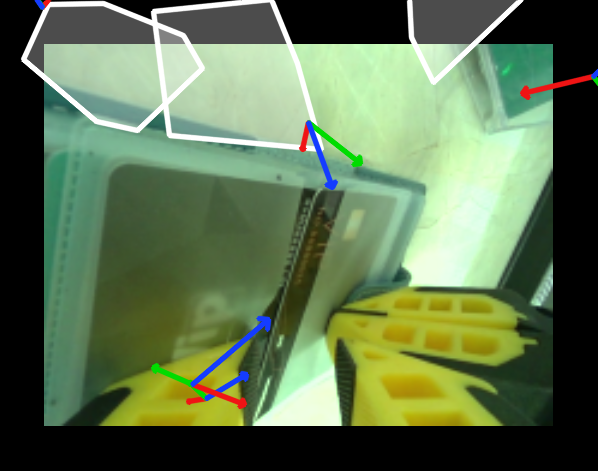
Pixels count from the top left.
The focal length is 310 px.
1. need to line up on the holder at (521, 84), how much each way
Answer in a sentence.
The offset is 105 mm right and 73 mm up.
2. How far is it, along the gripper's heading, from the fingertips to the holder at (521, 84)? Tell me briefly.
Around 92 mm to go.
